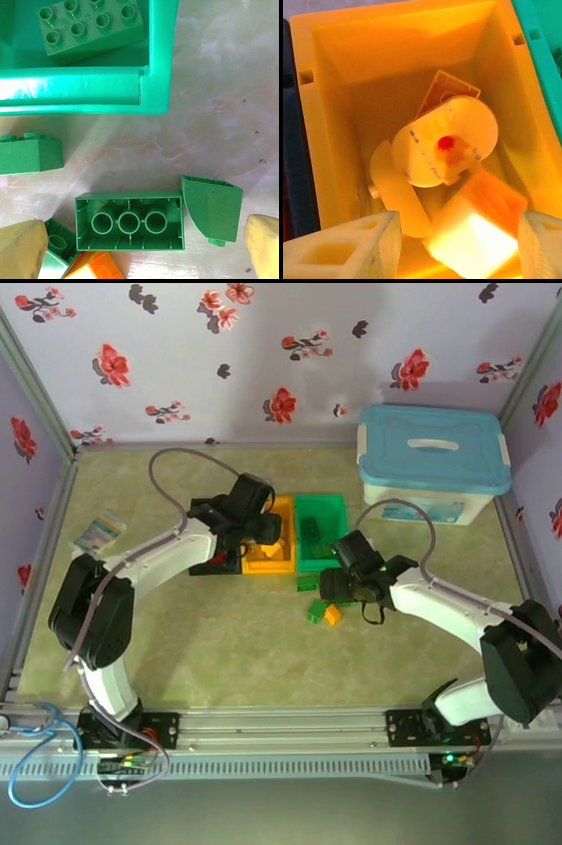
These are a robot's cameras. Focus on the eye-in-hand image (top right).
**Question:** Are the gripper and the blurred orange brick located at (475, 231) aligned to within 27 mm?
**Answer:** no

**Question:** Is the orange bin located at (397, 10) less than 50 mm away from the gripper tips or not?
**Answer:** no

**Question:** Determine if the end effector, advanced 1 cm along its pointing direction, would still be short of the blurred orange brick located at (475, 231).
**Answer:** yes

